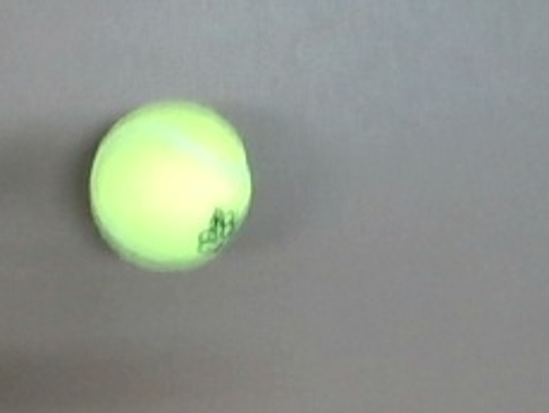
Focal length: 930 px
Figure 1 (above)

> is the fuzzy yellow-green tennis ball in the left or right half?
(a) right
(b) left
(b) left
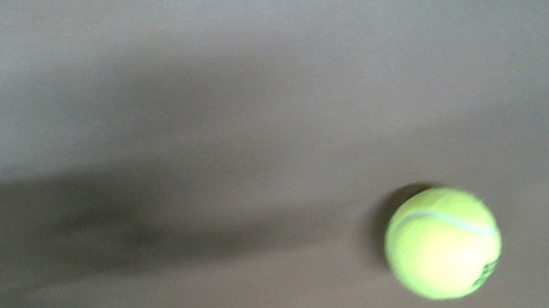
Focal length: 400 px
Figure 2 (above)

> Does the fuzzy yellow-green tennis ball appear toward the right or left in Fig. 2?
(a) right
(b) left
(a) right
